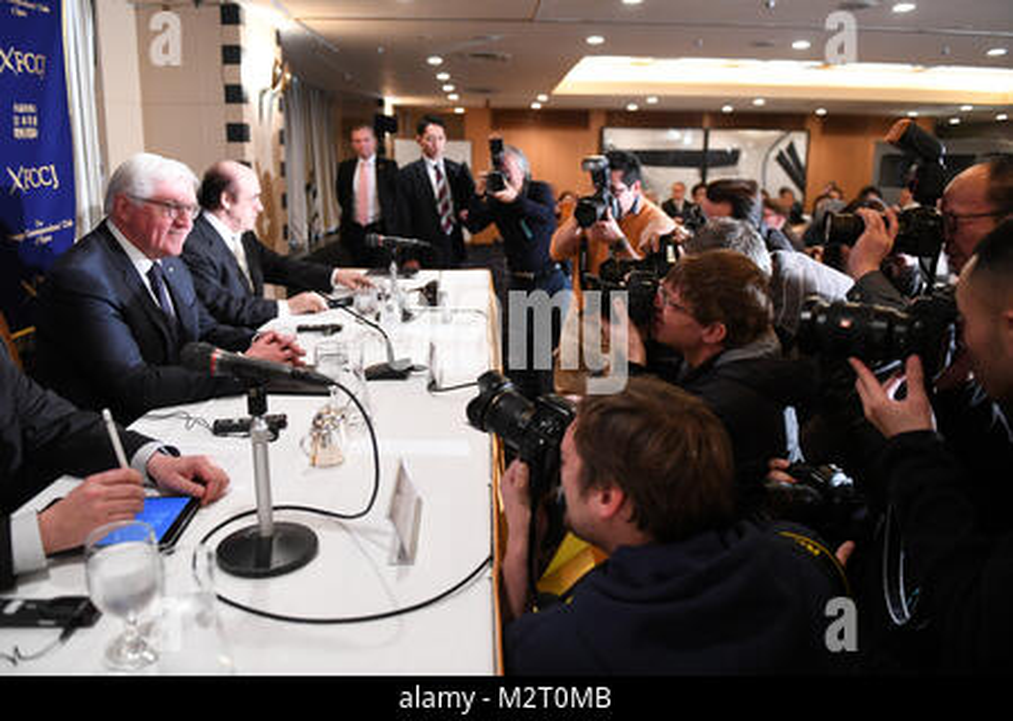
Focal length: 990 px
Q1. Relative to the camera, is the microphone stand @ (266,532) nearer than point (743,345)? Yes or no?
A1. Yes

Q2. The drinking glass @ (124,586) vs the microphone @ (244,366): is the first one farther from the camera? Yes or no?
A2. No

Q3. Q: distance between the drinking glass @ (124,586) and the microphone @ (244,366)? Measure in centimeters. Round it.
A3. Around 34 cm

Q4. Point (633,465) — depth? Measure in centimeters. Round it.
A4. Around 114 cm

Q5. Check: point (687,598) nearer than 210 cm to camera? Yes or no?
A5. Yes

